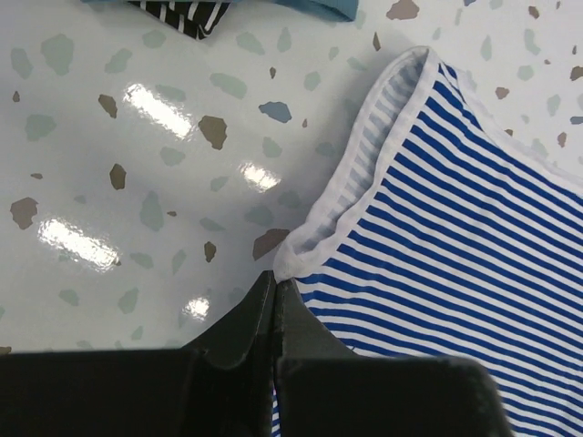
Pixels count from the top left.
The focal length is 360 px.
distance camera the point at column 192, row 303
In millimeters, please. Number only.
216
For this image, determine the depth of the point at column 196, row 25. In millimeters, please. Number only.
189
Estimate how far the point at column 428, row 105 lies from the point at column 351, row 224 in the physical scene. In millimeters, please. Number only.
88
